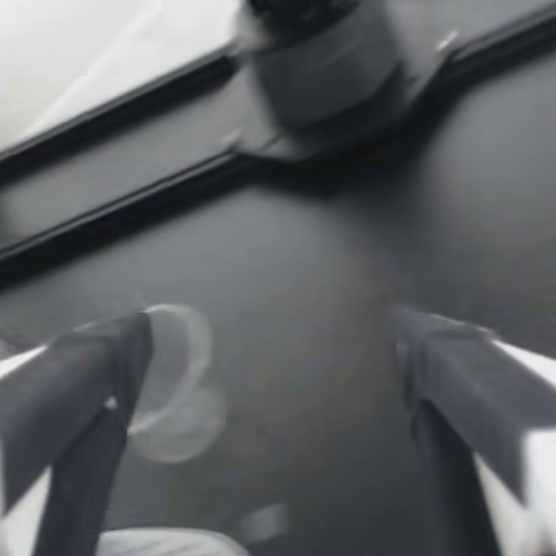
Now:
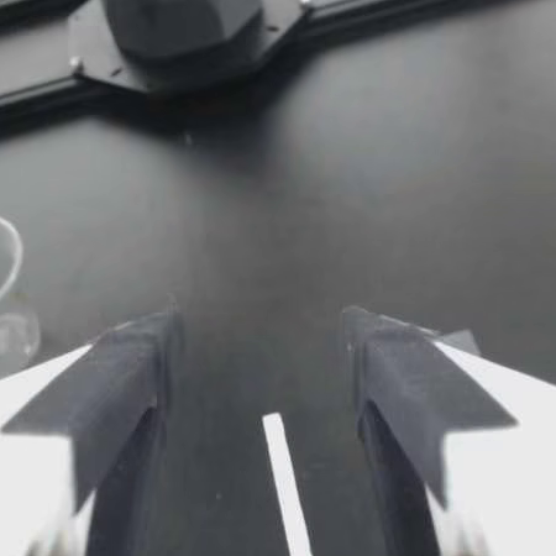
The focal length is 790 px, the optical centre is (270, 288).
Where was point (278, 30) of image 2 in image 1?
[421, 78]
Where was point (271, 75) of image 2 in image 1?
[418, 123]
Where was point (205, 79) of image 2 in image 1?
[354, 138]
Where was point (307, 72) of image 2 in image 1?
[454, 115]
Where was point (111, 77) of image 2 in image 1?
[264, 147]
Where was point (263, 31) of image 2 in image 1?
[406, 82]
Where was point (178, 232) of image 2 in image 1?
[345, 296]
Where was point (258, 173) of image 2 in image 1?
[417, 228]
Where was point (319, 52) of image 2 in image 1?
[464, 92]
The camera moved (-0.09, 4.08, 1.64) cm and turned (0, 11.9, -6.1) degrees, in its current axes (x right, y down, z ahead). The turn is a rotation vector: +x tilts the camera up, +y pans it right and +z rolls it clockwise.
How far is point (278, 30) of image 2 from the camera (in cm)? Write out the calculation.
In image 1: (421, 78)
Lens distortion: small
Corrected for the turn = (421, 78) rotated by (0, -11.9, 6.1) degrees = (276, 91)
Disparity in y = 91 - 30 = 61 px
Pixels from centre = 91 - 288 = -197 px
Depth = (focal length * move down - pixels from centre * move ahead) / disparity = (790 * 4.08 - (-197) * 1.64) / 61 = (3223.2 - (-323.08)) / 61 = 3546.28 / 61 = 58.1 cm
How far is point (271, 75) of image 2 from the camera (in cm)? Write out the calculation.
In image 1: (418, 123)
Lens distortion: small
Corrected for the turn = (418, 123) rotated by (0, -11.9, 6.1) degrees = (269, 134)
Disparity in y = 134 - 75 = 59 px
Pixels from centre = 134 - 288 = -154 px
Depth = (focal length * move down - pixels from centre * move ahead) / disparity = (790 * 4.08 - (-154) * 1.64) / 59 = (3223.2 - (-252.56)) / 59 = 3475.76 / 59 = 58.9 cm
